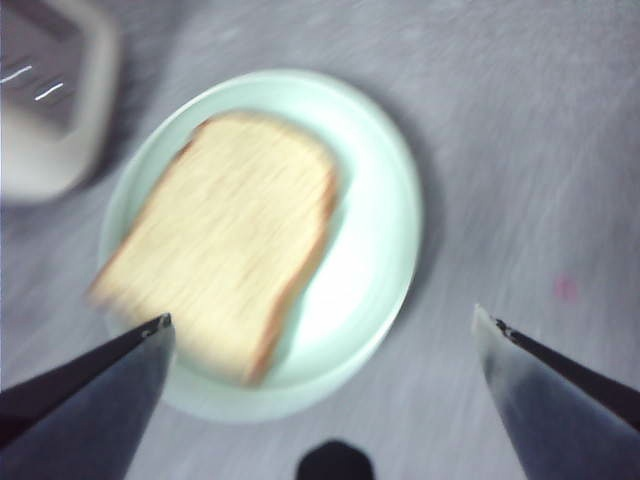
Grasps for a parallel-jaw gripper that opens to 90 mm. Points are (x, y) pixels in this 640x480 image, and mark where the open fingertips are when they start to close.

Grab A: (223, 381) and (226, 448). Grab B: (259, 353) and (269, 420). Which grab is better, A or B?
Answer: A

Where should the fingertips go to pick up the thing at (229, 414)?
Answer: [[242, 438], [243, 390]]

